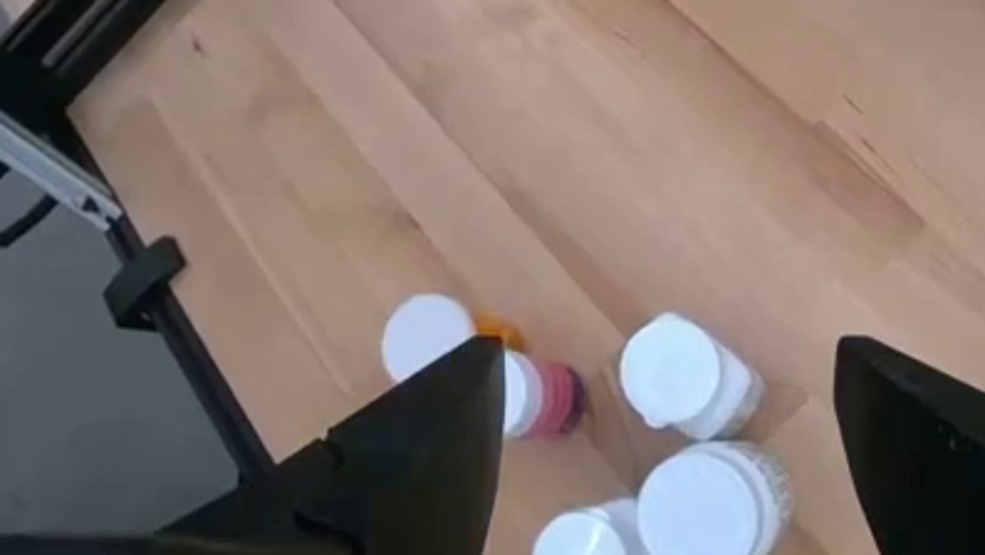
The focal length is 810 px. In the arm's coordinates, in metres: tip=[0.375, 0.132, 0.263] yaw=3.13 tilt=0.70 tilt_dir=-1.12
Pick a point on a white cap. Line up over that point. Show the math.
White cap: at (671, 350)
Going straight down, the gripper lands at: (847, 417)
Gap right in the image ≈ -0.057 m
Gap up in the image ≈ 0.023 m
Image right, in the arm's axes = (cos(yaw), sin(yaw)) = (cos(3.13), sin(3.13)) = (-1.000, 0.012)
Image up, in the arm's axes = (-sin(yaw), cos(yaw)) = (-0.012, -1.000)
Move = gap right * image right + gap up * image up = -0.057 * (-1.000, 0.012) + 0.023 * (-0.012, -1.000) = (0.057, -0.024) m
Target = tip + move = (0.375, 0.132) + (0.057, -0.024) = (0.432, 0.108) m
Distance to move = sqrt(0.057^2 + (-0.024)^2) = 0.062 m
Lined up to begin with (within 0.02 m)? 0.062 >= 0.02, so no
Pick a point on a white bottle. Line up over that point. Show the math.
White bottle: at (694, 392)
Going straight down, the gripper lands at: (847, 417)
Gap right in the image ≈ -0.049 m
Gap up in the image ≈ 0.007 m
Image right, in the arm's axes = (cos(yaw), sin(yaw)) = (cos(3.13), sin(3.13)) = (-1.000, 0.012)
Image up, in the arm's axes = (-sin(yaw), cos(yaw)) = (-0.012, -1.000)
Move = gap right * image right + gap up * image up = -0.049 * (-1.000, 0.012) + 0.007 * (-0.012, -1.000) = (0.049, -0.008) m
Target = tip + move = (0.375, 0.132) + (0.049, -0.008) = (0.424, 0.124) m
Distance to move = sqrt(0.049^2 + (-0.008)^2) = 0.050 m
Lined up to begin with (within 0.02 m)? 0.050 >= 0.02, so no
